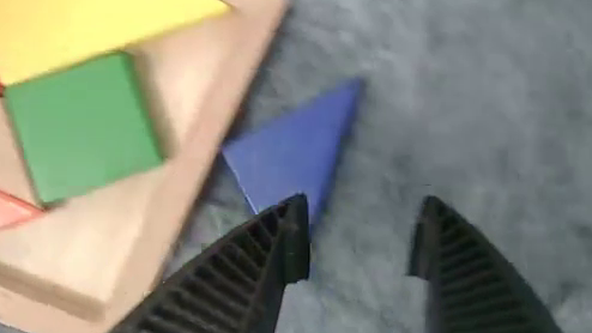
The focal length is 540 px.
How far off is the wooden tray from whoever took this picture? Give it in inches. A rough figure will do. Tell me briefly. -> Around 7 inches.
How about the green square, does it exceed 0.6 inches across? Answer yes or no. -> yes
